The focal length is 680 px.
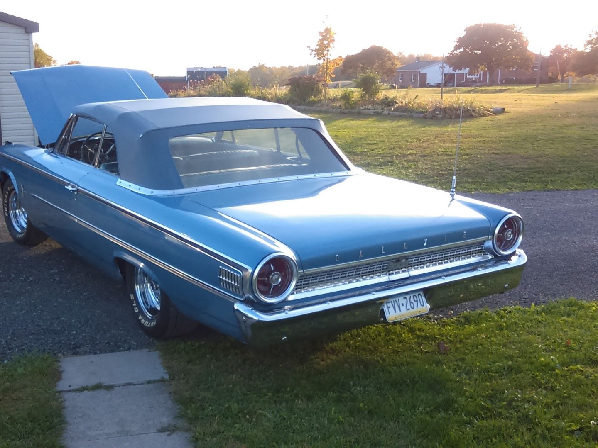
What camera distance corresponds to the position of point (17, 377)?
380 centimetres

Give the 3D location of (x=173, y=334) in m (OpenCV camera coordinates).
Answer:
(-0.79, 0.69, 4.25)

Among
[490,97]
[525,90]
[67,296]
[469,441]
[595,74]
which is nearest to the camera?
[469,441]

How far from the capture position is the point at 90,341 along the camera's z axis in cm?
440

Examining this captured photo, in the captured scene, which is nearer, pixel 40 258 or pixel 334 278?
pixel 334 278

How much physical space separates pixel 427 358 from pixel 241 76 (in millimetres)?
25826

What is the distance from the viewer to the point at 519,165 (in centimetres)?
1168

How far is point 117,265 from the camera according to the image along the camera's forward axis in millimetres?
4503

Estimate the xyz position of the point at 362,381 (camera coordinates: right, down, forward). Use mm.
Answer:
(353, 883, 3803)

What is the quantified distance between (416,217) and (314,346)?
1.07 m

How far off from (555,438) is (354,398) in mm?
998

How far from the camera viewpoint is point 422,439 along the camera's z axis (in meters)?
3.21

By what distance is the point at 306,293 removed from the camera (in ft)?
11.4

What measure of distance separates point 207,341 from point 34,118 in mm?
3721

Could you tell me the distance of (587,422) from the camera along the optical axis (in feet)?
11.0

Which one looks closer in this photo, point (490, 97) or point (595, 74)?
point (490, 97)

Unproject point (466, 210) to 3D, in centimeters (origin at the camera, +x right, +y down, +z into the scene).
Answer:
(104, -8, 425)

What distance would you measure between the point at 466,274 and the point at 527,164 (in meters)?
8.40

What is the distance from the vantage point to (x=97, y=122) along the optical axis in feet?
16.5

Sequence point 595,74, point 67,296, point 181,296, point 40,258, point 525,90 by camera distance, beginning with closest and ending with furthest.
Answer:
point 181,296
point 67,296
point 40,258
point 525,90
point 595,74

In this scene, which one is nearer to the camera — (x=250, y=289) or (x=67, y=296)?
(x=250, y=289)

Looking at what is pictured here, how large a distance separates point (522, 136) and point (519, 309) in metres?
11.0

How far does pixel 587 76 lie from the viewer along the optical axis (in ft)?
225
